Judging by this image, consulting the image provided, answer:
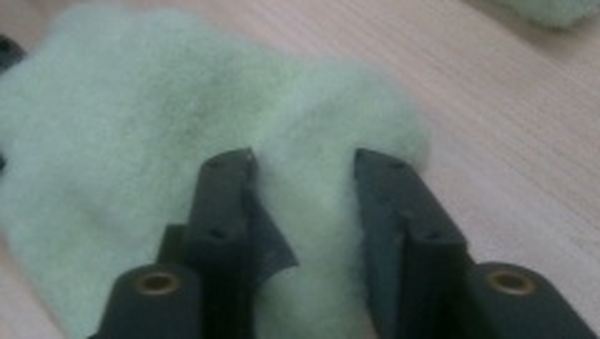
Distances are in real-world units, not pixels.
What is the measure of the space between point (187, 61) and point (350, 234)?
4.4 centimetres

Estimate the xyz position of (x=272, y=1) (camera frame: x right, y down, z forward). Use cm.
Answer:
(-0.8, -4.7, 15.2)

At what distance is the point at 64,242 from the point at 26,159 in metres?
0.03

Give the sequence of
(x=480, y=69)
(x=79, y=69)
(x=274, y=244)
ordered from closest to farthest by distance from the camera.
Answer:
(x=274, y=244), (x=79, y=69), (x=480, y=69)

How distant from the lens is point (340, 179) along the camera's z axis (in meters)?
0.09

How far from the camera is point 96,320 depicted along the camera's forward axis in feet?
0.31

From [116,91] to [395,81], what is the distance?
67mm

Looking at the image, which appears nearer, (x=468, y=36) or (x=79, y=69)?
(x=79, y=69)

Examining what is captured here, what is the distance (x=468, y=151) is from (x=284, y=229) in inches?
2.32

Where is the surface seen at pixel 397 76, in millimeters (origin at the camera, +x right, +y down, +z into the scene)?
(24, -23, 138)

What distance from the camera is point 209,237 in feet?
0.22

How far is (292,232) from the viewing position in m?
0.09

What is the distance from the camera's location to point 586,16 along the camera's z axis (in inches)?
5.46

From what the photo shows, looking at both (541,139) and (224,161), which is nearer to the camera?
(224,161)

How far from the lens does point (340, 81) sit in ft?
0.33

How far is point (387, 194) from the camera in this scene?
0.08 meters

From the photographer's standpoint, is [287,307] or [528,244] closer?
[287,307]

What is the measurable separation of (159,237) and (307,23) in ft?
0.26

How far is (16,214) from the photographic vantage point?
0.10 meters

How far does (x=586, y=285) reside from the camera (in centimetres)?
11.3

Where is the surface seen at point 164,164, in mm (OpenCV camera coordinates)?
(-25, -1, 97)

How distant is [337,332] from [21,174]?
7.2 centimetres

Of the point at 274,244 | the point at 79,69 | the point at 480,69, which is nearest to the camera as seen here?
the point at 274,244
